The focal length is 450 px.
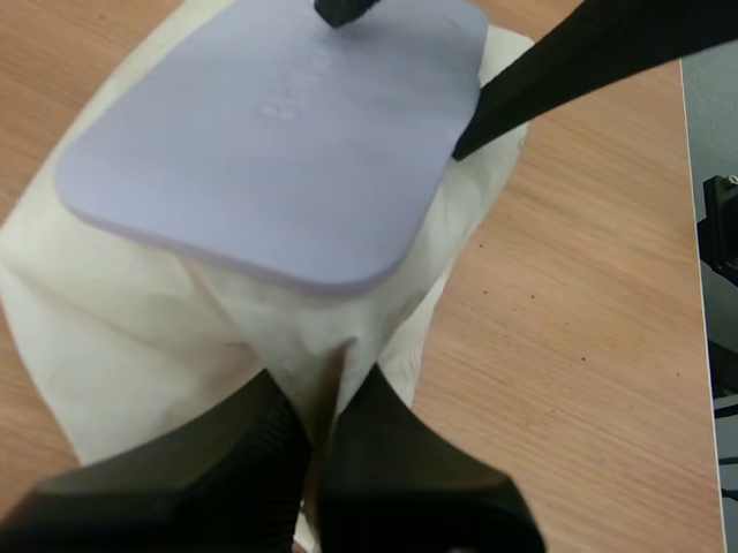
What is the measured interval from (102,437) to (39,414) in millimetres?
18

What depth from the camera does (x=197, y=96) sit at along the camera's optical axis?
10.4 centimetres

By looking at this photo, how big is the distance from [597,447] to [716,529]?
0.06 meters

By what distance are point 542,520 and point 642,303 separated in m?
0.12

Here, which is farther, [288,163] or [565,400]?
[565,400]

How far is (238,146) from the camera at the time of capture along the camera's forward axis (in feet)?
0.33

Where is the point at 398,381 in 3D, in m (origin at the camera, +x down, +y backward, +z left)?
(0.039, -0.163, -0.008)

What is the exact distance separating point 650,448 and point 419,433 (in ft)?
0.51

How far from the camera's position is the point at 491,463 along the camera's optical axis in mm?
159

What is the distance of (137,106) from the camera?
101 millimetres

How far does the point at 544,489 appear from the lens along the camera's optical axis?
0.16 meters

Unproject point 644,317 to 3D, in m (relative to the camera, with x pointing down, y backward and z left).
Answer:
(0.021, -0.218, -0.131)

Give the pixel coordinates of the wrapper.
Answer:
(140, 347)

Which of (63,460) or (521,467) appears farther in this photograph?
(521,467)

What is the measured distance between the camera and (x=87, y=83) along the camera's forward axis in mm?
177

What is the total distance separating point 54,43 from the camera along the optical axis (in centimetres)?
18.2

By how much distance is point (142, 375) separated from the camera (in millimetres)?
126

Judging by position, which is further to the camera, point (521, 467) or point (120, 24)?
point (120, 24)
